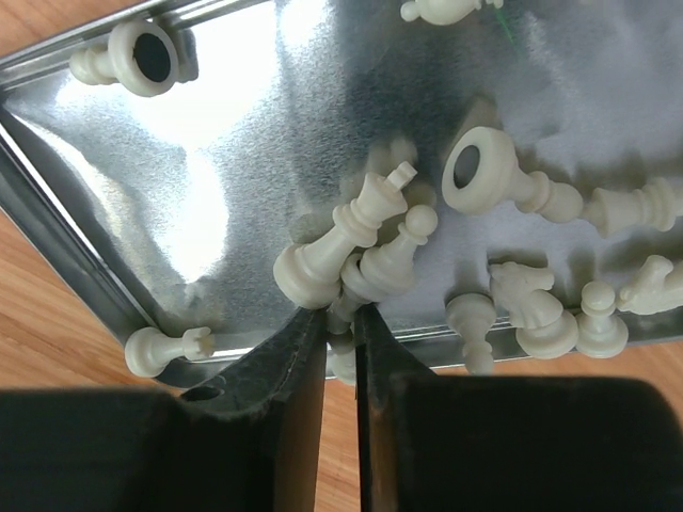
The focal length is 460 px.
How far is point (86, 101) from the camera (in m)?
0.115
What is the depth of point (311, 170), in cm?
12.2
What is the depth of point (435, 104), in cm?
10.8
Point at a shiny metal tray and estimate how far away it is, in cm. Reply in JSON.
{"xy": [160, 191], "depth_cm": 13.0}
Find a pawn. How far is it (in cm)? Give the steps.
Pixel: (603, 328)
Endpoints: (576, 319), (621, 319)
Size in the image = 621 - 576 = 45 px
Physical size ≈ 1.3 cm
Distance from the camera = focal length × physical size / size in the image = 460 × 1.3 / 45 = 13.3 cm
